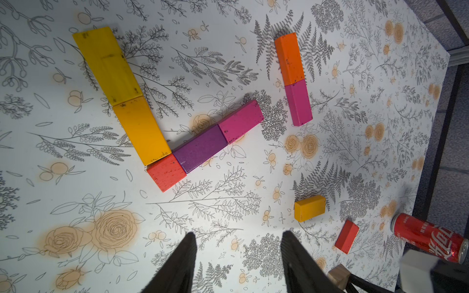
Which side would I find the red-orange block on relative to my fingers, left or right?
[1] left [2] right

1

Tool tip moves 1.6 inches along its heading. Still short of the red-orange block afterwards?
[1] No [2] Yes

2

